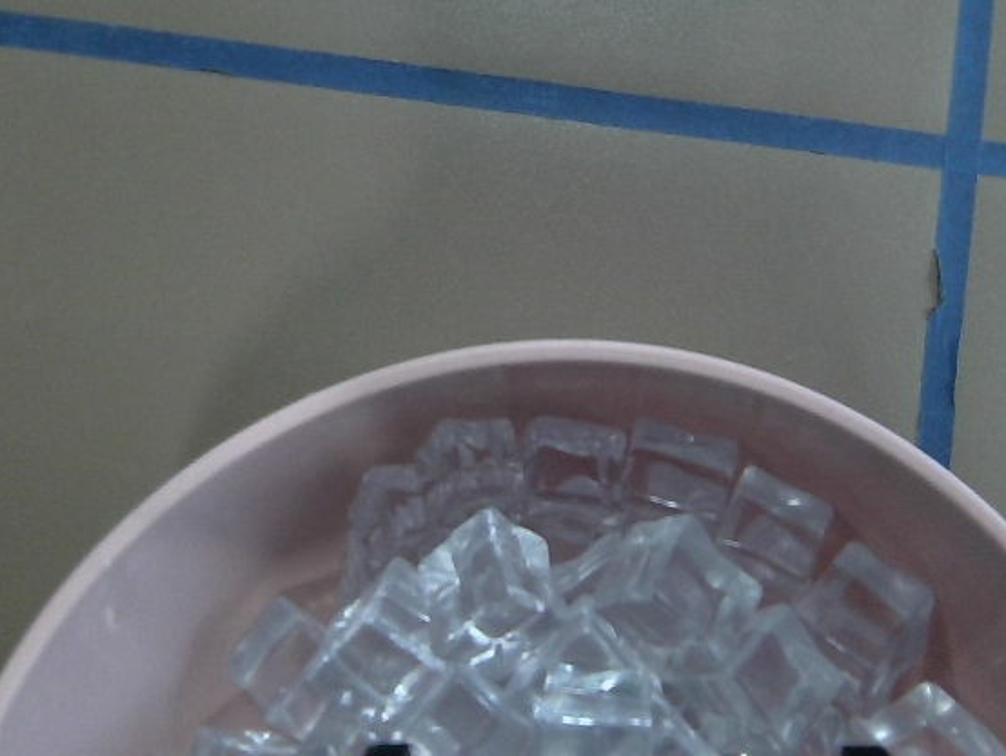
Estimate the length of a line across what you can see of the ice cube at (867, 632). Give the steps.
True span ≈ 2.7 cm
Endpoints: (814, 586), (912, 670)
Span in pixels = sqrt((912 - 814)^2 + (670 - 586)^2) = 129 px
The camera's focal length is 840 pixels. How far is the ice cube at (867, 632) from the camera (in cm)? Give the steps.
Depth = focal length * true span / span in pixels = 840 * 2.7 / 129 = 17.6 cm
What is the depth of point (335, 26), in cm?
23.7
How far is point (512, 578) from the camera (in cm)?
17.5
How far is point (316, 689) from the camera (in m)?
0.175
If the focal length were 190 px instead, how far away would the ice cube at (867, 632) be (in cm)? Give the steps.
Depth = focal length * true span / span in pixels = 190 * 2.7 / 129 = 4.0 cm
